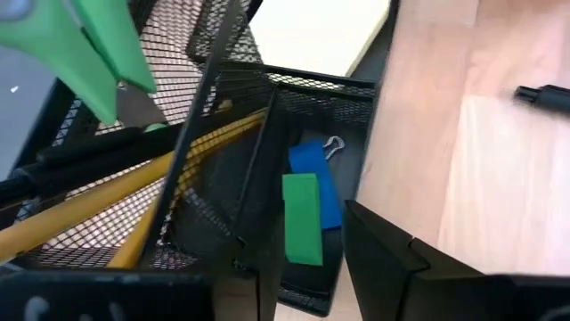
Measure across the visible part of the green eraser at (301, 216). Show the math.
Actual size ≈ 4.9 cm
Opposite edges: (300, 174), (304, 263)
Size in the image = sqrt((304 - 300)^2 + (263 - 174)^2) = 89 px
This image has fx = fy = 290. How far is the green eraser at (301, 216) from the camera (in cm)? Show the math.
Distance from the camera = focal length * actual size / size in the image = 290 * 4.9 / 89 = 16.0 cm
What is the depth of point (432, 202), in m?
0.16
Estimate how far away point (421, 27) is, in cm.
19.2
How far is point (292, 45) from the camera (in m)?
0.19
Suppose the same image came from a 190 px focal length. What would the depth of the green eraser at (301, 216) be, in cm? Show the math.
Distance from the camera = focal length * actual size / size in the image = 190 * 4.9 / 89 = 10.5 cm
